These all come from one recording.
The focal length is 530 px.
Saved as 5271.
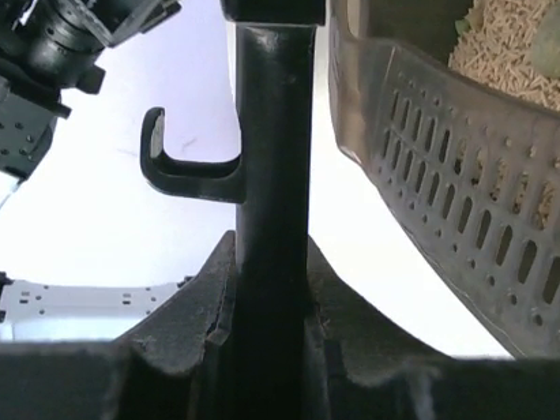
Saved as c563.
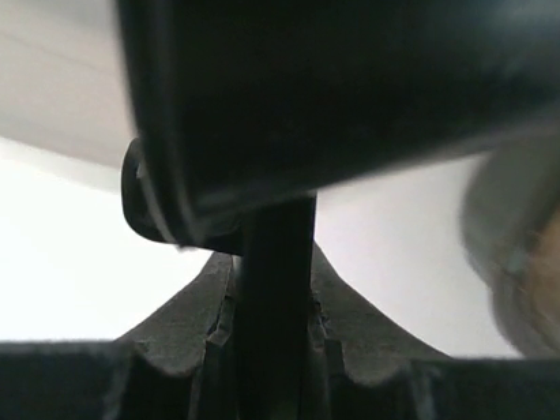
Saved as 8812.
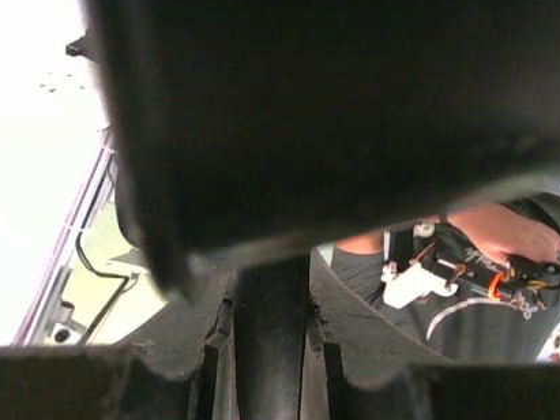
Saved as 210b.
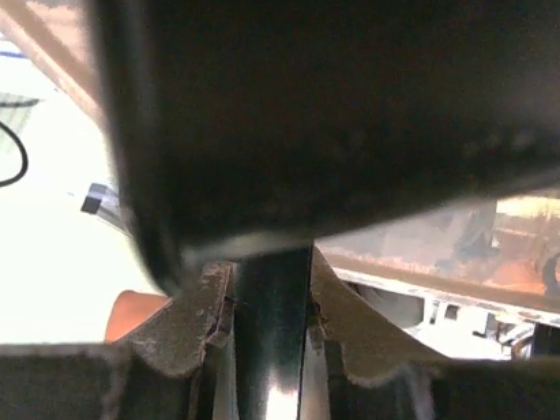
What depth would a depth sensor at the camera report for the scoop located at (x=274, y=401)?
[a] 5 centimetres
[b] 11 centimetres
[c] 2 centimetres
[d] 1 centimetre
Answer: b
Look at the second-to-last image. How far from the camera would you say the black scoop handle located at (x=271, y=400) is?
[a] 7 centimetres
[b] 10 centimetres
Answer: b
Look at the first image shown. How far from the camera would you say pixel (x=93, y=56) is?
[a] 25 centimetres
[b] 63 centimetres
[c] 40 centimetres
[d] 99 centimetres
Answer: c
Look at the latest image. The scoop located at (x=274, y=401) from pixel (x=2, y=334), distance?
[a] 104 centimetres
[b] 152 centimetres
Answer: a
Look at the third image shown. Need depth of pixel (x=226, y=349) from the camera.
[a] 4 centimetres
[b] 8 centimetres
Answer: b
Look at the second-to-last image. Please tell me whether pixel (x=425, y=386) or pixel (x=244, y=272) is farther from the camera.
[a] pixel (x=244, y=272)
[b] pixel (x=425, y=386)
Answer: a
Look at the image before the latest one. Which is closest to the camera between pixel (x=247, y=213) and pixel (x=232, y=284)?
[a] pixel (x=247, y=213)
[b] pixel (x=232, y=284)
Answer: a
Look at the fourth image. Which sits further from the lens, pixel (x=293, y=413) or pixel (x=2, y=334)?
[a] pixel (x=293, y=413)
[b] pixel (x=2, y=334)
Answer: b
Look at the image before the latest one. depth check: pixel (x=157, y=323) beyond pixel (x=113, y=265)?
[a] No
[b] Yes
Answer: a
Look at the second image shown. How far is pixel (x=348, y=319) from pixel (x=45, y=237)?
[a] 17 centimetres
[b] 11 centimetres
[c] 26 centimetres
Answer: a
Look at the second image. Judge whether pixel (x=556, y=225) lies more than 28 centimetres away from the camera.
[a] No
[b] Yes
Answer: a
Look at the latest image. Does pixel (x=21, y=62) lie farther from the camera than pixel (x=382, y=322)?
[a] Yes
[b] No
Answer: a
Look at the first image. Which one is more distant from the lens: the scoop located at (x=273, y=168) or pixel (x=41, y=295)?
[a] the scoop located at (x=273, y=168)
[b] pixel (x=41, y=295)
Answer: b
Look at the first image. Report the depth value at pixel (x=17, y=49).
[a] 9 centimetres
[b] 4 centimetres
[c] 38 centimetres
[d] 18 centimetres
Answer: c
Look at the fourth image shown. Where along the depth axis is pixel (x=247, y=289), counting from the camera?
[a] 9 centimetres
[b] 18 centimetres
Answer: a
